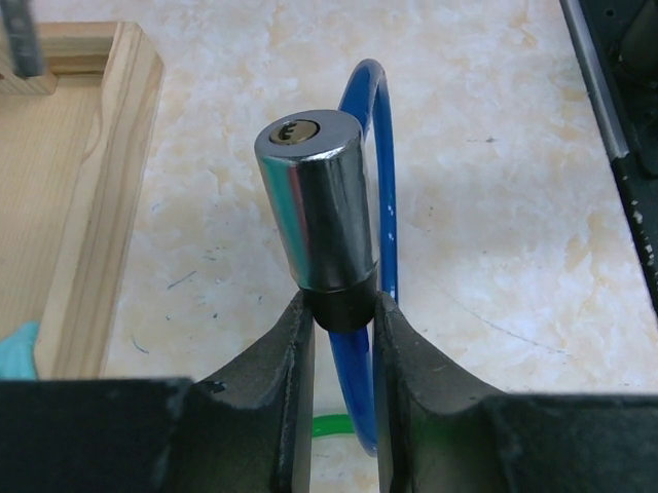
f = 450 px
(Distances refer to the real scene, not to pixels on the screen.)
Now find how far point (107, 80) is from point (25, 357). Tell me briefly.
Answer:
About 0.203 metres.
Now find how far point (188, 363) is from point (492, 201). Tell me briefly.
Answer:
About 0.251 metres.
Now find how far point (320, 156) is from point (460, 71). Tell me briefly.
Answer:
About 0.326 metres.
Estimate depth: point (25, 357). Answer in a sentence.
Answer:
I'd say 0.271 metres.
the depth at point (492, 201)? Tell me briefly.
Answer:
Depth: 0.330 metres.
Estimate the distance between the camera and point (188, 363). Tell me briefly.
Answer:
Roughly 0.316 metres from the viewpoint.
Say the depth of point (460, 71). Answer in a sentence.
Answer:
I'd say 0.369 metres.
